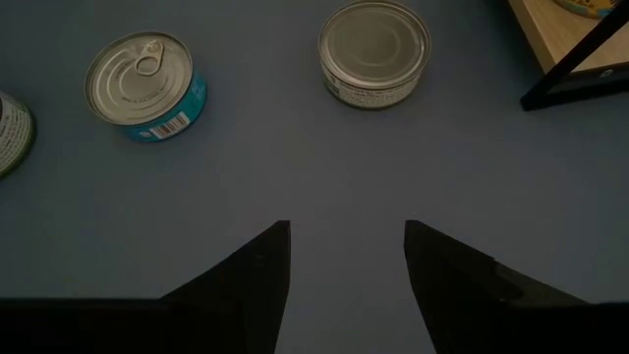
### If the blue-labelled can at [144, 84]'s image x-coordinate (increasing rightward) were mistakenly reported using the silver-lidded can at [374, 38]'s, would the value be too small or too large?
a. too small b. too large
b

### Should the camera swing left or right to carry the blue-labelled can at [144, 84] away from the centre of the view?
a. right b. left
a

